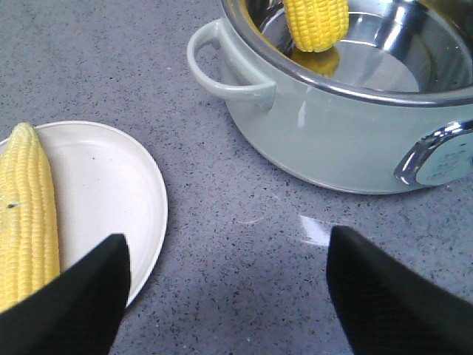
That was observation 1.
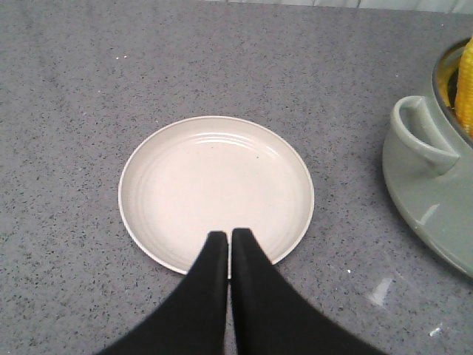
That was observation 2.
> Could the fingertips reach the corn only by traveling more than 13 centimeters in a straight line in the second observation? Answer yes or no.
Yes.
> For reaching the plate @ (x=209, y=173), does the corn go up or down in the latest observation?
Down.
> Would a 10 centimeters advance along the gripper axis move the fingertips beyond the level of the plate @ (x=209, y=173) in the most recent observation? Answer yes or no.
No.
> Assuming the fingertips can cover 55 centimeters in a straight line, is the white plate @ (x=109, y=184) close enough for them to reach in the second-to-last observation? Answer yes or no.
Yes.
